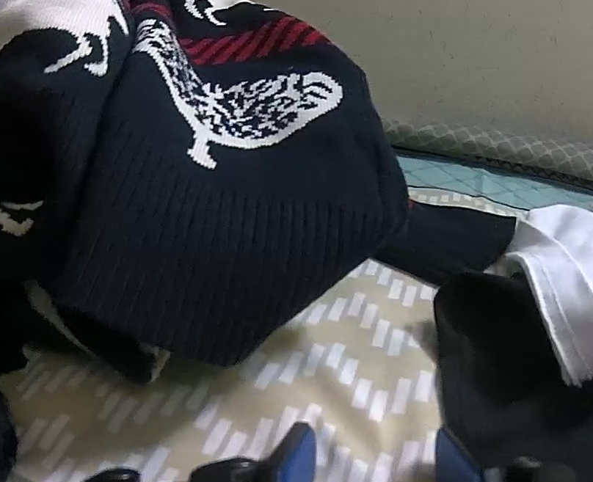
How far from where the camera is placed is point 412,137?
40.5cm

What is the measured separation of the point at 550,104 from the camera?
0.387 meters

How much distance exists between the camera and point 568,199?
1.143 feet

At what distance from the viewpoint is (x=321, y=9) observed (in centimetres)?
40.0

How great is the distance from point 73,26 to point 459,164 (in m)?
0.301

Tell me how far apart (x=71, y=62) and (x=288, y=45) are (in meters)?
0.102

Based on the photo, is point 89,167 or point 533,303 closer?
point 89,167

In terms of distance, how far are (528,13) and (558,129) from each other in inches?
3.80

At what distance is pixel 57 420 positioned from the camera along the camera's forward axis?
167 millimetres

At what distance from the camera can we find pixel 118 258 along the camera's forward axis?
14.4 cm

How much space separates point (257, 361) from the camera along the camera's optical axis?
195 mm

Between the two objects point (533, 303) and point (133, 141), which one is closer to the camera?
point (133, 141)

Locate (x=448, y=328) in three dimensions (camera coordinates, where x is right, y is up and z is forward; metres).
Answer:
(0.058, -0.033, 0.202)

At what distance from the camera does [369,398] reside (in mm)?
179

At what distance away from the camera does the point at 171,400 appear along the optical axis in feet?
0.583

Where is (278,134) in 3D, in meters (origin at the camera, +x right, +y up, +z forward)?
(-0.007, 0.039, 0.199)

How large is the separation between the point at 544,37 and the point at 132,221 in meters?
0.350

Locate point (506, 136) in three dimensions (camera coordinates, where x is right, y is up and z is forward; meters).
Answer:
(0.155, 0.082, 0.385)

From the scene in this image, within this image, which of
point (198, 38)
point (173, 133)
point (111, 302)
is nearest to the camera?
point (111, 302)

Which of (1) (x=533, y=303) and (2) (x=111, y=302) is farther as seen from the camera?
(1) (x=533, y=303)

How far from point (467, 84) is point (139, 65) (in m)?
0.296

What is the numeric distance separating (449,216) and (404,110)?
0.160 m

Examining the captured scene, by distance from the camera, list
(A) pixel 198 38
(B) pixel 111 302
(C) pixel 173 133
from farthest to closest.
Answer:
(A) pixel 198 38 → (C) pixel 173 133 → (B) pixel 111 302
